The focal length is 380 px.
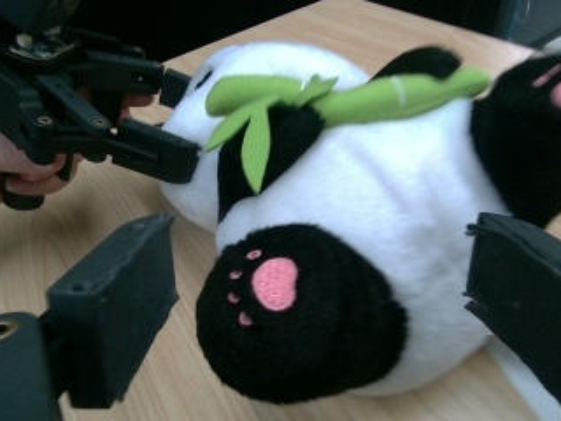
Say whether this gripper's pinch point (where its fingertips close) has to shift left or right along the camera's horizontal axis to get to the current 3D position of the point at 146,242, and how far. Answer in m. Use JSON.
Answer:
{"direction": "left", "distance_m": 0.040}

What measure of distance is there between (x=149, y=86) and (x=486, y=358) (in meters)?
0.250

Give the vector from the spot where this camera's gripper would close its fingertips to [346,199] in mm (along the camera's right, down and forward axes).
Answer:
(10, -10, 16)

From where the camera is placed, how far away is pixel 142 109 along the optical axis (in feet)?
1.313

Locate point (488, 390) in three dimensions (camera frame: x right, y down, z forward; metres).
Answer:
(0.096, 0.083, 0.172)

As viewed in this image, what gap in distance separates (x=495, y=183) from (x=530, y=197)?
1.2cm

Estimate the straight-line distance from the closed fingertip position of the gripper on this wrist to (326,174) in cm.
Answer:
2.8

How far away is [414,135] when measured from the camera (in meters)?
0.132

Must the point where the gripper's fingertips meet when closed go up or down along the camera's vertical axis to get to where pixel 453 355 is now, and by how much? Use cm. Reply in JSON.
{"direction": "down", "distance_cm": 4.8}

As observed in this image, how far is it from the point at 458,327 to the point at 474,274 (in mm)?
56

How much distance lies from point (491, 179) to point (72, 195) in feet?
1.011

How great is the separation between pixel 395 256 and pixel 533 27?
66.36 inches

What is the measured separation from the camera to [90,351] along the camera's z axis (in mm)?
64

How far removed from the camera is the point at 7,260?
0.277m

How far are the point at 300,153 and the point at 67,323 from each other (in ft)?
0.312

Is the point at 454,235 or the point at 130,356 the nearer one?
the point at 130,356

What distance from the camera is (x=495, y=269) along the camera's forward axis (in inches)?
3.26

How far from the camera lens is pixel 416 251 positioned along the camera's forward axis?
125mm

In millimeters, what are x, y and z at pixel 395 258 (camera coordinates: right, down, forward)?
(37, 16, 123)

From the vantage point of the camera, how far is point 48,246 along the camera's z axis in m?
0.281

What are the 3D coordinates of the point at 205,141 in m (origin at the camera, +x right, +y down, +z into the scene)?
(-0.037, -0.035, 0.191)

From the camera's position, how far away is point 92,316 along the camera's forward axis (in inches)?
2.45

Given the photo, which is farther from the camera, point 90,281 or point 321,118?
point 321,118

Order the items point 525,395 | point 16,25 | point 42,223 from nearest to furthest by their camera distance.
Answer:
point 525,395 < point 16,25 < point 42,223

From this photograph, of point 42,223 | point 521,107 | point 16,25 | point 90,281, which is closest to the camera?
point 90,281

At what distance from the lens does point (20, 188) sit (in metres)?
0.235

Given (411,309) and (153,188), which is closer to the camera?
(411,309)
